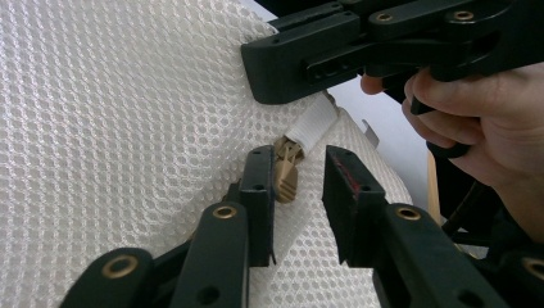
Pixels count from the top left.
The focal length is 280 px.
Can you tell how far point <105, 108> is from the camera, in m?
0.109m
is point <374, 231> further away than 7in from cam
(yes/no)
no
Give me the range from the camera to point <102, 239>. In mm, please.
104mm
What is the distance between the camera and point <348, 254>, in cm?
7.5cm
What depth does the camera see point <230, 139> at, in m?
0.120m
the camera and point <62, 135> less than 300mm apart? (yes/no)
yes
